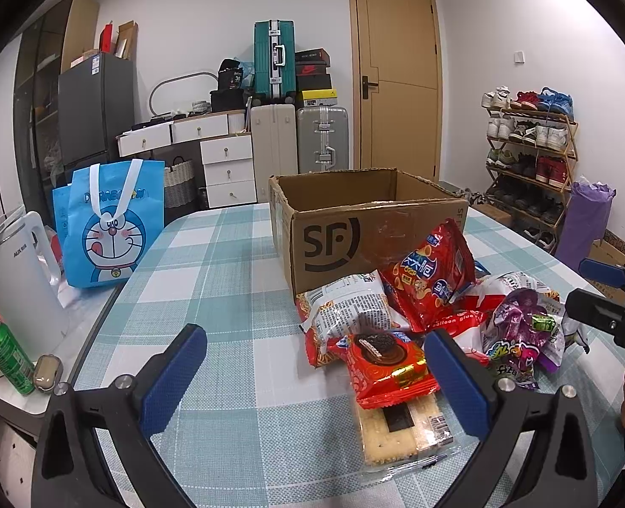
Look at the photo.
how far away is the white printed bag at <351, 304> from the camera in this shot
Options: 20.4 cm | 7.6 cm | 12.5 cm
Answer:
20.4 cm
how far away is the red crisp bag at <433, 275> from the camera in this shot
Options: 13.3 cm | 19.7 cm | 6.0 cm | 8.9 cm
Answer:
19.7 cm
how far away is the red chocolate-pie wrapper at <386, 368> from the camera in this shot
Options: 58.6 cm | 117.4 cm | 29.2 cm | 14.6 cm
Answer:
14.6 cm
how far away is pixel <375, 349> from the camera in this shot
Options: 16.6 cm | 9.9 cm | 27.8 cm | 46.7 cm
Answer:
16.6 cm
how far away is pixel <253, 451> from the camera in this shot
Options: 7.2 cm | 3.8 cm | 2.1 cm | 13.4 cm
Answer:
13.4 cm
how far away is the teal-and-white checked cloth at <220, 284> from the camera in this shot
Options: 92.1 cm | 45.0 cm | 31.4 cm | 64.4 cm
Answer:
31.4 cm
